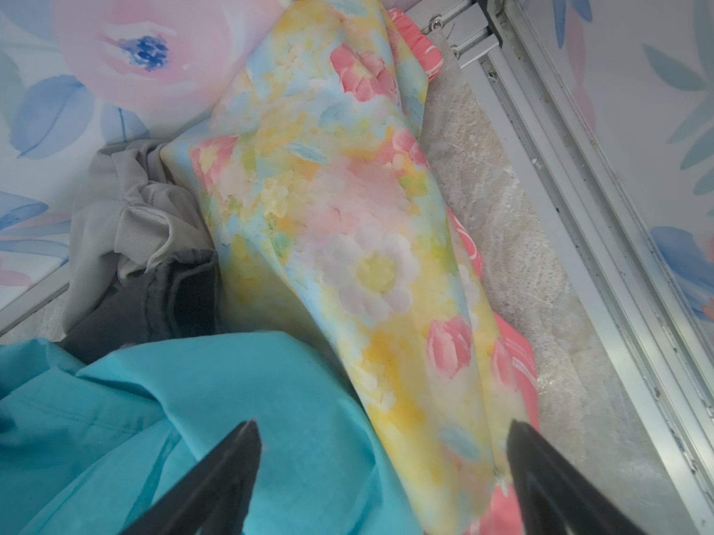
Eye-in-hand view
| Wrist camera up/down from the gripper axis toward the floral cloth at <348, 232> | up |
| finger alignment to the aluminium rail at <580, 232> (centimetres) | right: 16; up: 1 |
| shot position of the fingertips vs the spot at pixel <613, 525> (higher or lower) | higher |
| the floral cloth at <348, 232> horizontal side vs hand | left |
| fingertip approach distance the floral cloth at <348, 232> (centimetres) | 9 |
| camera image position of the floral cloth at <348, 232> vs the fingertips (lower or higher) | higher |
